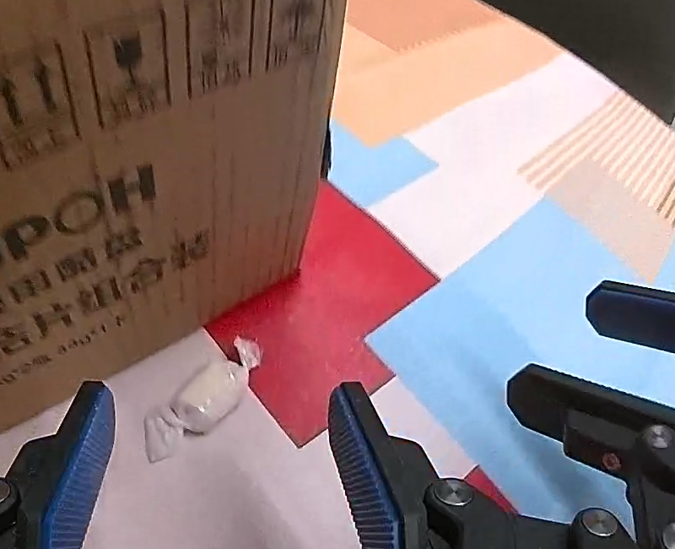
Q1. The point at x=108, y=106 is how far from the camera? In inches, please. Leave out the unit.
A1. 3.7

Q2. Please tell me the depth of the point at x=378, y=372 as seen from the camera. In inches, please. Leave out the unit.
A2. 7.7

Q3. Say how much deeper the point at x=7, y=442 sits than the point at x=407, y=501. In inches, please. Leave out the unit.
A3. 2.8

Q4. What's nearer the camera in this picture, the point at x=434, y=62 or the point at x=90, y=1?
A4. point at x=90, y=1

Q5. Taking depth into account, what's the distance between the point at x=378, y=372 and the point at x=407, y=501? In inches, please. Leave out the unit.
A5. 4.7

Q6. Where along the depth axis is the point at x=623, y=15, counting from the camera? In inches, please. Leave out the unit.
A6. 17.7

